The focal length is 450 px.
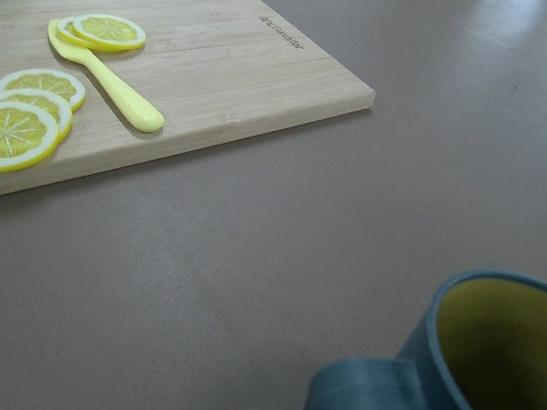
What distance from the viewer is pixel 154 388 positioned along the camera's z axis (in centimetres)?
20.0

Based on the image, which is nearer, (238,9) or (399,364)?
(399,364)

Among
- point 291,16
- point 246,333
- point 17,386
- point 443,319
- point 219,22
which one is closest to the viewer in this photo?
point 443,319

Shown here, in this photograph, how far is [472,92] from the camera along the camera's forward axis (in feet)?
1.544

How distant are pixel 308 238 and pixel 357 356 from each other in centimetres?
7.9

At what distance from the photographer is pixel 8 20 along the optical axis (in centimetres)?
37.4

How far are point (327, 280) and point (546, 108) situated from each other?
1.183 feet

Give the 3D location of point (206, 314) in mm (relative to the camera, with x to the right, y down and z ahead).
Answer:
(-34, 56, 231)

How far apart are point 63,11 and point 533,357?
433mm

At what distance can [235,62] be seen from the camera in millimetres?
391

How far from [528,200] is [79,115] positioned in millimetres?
334

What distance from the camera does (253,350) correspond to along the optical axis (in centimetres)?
22.2

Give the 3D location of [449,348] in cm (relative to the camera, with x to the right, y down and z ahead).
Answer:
(6.7, 5.4, 17.3)

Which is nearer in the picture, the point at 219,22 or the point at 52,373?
the point at 52,373

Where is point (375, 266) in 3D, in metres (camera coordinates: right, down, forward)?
(0.062, 0.037, 0.276)

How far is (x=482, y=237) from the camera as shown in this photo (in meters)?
0.312

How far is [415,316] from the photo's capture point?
25.5 centimetres

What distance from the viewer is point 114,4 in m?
0.431

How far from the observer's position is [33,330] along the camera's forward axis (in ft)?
0.684

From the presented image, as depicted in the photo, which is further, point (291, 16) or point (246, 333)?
point (291, 16)

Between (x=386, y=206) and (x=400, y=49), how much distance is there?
0.274 metres

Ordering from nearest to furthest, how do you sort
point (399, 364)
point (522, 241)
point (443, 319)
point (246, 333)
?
point (399, 364) → point (443, 319) → point (246, 333) → point (522, 241)

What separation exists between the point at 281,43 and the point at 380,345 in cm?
30.5
